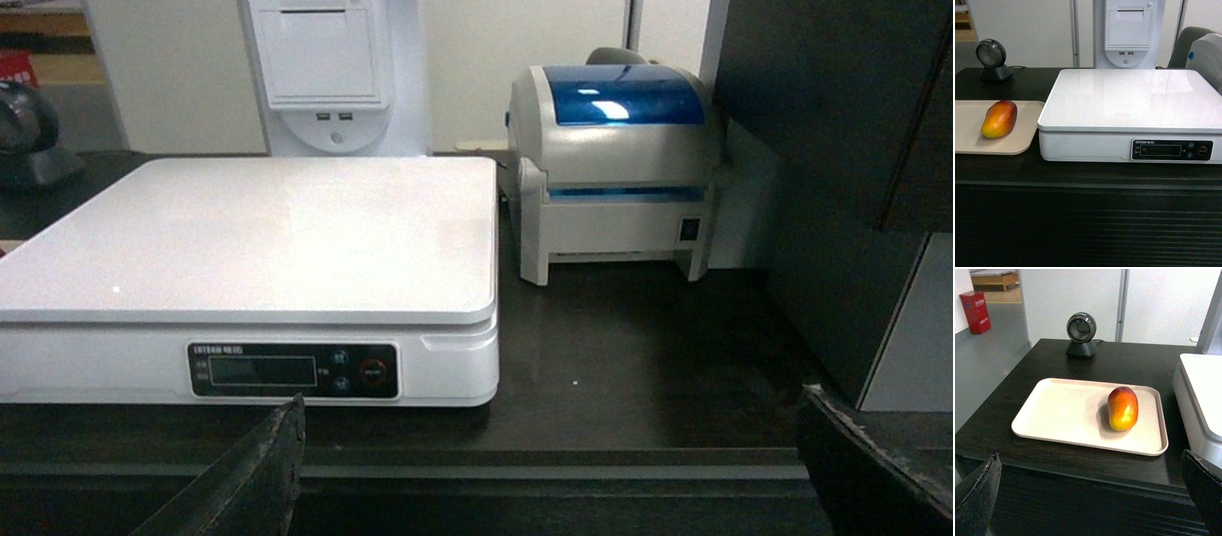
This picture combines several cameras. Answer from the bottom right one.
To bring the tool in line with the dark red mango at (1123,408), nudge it right.
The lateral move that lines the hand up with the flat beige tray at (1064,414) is seventeen millimetres left.
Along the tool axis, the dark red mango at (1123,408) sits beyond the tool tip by two hundred eighty-eight millimetres.
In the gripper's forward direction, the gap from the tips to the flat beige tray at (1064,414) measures three hundred forty-six millimetres.
